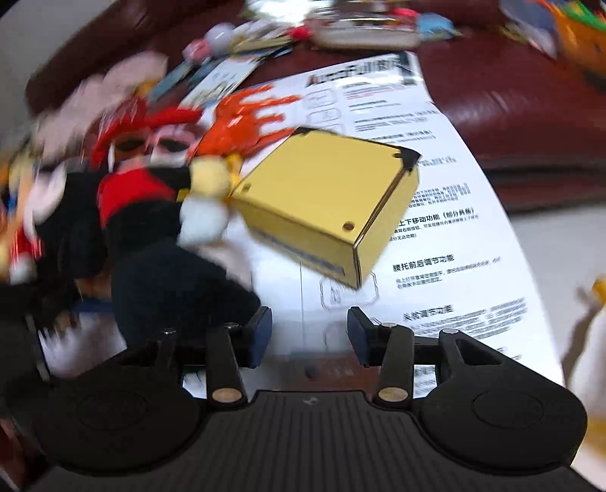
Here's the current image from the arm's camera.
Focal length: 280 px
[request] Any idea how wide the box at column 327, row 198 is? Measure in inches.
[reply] 4.4
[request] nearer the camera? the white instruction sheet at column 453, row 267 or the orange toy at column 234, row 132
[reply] white instruction sheet
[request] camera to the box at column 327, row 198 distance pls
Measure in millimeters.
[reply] 178
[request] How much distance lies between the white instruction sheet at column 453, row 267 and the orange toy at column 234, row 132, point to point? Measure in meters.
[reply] 0.239
